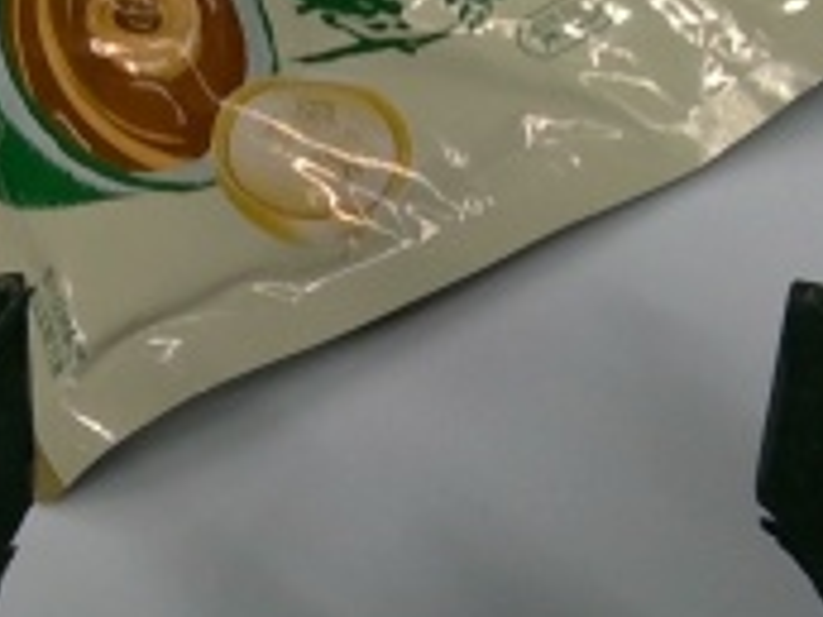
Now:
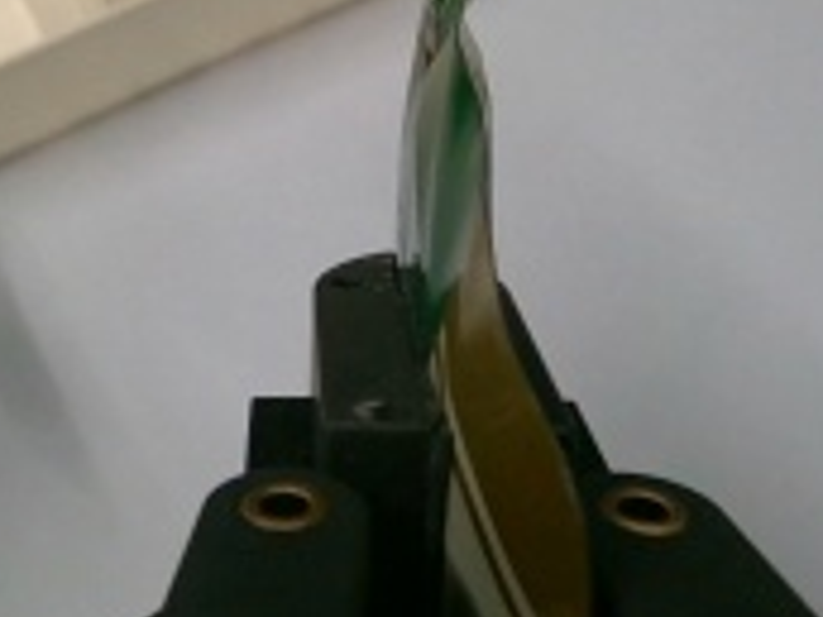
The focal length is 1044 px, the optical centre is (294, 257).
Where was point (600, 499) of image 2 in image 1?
on the gripper
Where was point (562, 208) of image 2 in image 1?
out of view
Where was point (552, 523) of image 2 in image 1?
on the gripper
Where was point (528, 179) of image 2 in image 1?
out of view
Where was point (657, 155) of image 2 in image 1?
out of view
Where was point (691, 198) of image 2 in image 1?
out of view
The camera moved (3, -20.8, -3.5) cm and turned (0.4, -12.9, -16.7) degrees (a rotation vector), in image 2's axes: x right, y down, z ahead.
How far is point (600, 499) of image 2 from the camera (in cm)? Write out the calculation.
Match in image 1: it moves with the camera, so can't triangulate
Depth by eye ~ 7.3 cm
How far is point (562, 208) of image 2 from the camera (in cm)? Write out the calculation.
Match in image 1: out of view, so can't triangulate
Depth by eye ~ 34.8 cm
